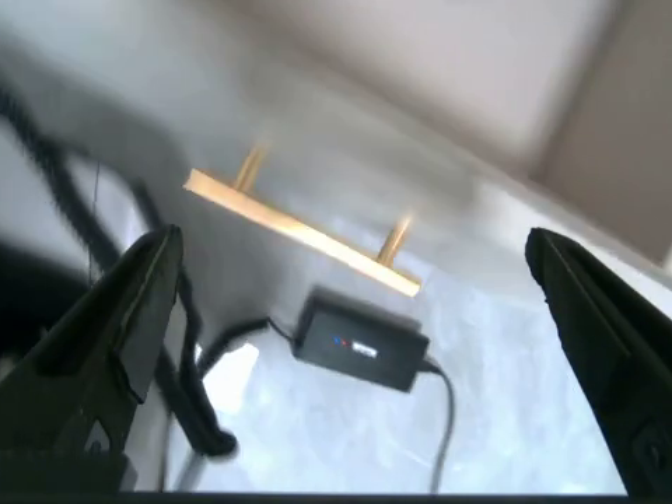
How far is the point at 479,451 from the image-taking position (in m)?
0.944

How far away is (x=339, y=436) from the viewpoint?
2.840 ft

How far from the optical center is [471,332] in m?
0.861

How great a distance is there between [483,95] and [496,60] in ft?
0.096

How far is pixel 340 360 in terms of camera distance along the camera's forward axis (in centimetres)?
79.1

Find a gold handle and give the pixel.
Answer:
(297, 233)

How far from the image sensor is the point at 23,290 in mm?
449

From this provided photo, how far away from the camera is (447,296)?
2.716 feet

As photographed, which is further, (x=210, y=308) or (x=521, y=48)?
(x=210, y=308)

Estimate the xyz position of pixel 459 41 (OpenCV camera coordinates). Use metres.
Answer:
(0.096, -0.163, 0.354)

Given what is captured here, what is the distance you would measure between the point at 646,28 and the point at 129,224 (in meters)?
0.465

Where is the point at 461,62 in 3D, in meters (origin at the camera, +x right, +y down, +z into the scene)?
(0.097, -0.147, 0.355)

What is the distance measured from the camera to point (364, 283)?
79.8cm

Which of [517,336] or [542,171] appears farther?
[517,336]

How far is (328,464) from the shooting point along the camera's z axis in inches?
34.56

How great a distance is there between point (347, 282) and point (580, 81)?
484mm

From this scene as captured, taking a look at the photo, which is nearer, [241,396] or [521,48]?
[521,48]

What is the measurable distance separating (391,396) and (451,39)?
674 mm
